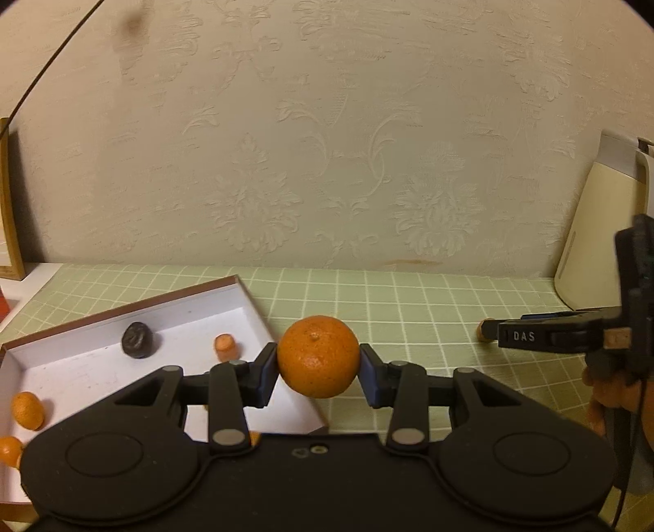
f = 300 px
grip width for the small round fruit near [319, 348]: 3.7 centimeters.
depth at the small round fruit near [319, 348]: 12.7 centimeters.
